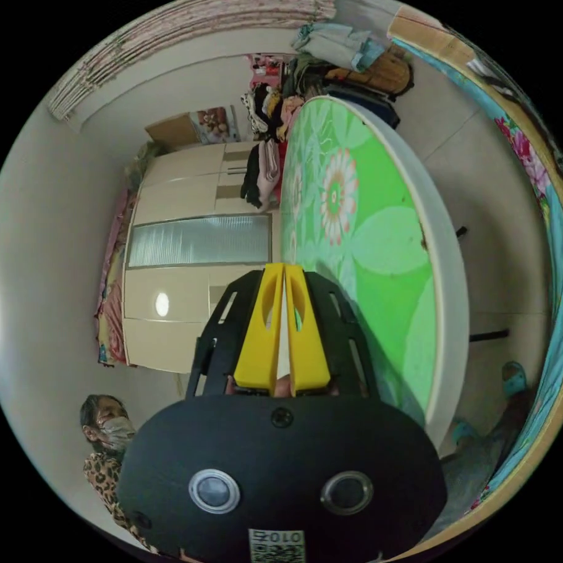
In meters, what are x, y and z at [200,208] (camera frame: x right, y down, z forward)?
(-0.916, -0.828, 1.749)

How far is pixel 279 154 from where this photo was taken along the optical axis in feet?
4.535

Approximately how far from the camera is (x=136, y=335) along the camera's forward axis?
1.521 m

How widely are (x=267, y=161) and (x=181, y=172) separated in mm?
1328

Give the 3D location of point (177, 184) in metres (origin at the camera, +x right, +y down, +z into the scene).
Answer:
(-1.318, -1.231, 1.769)

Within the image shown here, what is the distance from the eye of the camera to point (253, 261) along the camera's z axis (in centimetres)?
171.9

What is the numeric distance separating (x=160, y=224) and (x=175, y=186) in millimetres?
534

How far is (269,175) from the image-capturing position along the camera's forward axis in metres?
1.288

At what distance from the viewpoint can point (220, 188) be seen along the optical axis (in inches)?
70.13

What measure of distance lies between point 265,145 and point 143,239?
1.721m

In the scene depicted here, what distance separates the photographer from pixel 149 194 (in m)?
1.745

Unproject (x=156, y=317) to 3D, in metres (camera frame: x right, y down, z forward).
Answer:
(-1.355, 0.380, 1.569)

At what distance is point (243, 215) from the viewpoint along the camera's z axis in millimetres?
1766

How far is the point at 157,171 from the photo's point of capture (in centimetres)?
178.4

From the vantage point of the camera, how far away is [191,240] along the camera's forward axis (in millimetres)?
1708

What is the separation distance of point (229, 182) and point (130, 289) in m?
1.712

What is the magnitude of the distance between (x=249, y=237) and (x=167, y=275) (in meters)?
0.983

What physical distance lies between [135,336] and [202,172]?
211.2cm
